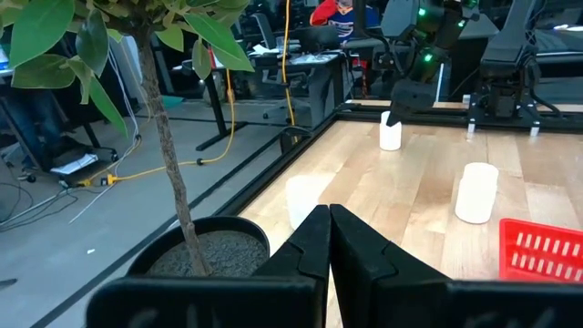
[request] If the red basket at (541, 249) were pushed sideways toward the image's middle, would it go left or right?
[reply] left
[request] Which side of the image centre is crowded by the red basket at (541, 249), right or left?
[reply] right
